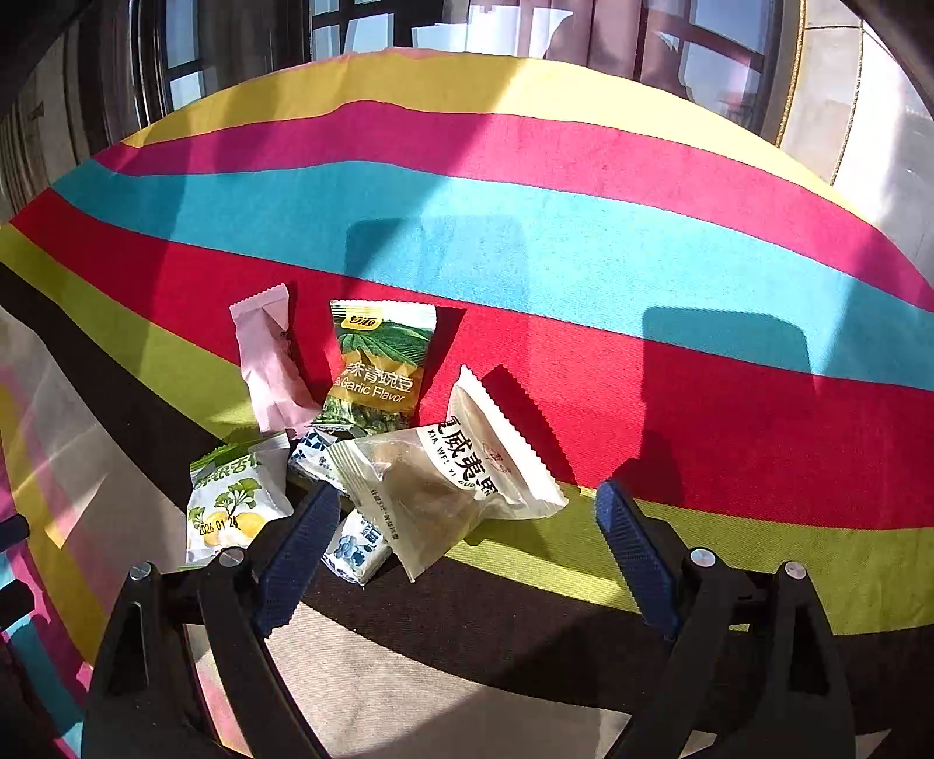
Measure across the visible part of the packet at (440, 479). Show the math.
Real span ≈ 5.9 cm
Edges: (371, 521), (519, 433)
Apparent span = sqrt((519 - 371)^2 + (521 - 433)^2) = 172 px
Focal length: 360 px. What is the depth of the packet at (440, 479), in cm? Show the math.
Depth = focal length * real span / apparent span = 360 * 5.9 / 172 = 12.3 cm
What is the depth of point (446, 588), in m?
0.123
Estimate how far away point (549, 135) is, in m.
0.147
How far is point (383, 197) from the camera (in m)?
0.169
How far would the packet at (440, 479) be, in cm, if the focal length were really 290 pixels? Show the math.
Depth = focal length * real span / apparent span = 290 * 5.9 / 172 = 9.9 cm
